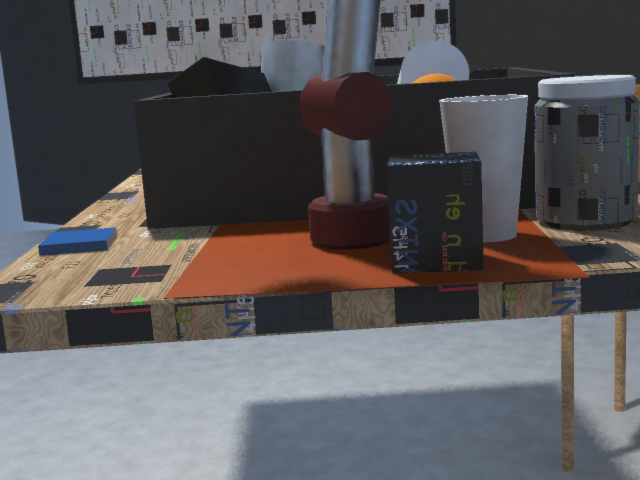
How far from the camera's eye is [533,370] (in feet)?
8.534

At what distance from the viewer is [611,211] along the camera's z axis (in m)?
0.683

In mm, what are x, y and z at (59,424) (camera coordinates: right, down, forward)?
(-732, 518, 2427)

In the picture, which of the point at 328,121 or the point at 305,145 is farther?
the point at 305,145

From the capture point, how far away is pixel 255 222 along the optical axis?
812mm

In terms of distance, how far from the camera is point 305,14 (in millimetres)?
1310

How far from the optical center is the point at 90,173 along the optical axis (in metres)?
5.251

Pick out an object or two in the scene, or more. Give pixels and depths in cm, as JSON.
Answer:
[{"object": "box", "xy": [435, 212], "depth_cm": 58.5}, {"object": "jar", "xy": [587, 152], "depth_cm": 67.4}]

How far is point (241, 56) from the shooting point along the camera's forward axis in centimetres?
132.8

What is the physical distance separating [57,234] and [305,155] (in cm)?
23.4

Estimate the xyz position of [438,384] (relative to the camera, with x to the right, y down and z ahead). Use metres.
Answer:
(0.348, 0.425, 2.540)

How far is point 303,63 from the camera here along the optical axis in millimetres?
965

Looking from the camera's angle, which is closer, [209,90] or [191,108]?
[191,108]

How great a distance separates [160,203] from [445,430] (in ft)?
5.215

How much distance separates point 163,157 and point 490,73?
45.2 cm

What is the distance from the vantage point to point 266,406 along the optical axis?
246.0cm

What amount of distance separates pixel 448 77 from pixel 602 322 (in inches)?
93.33
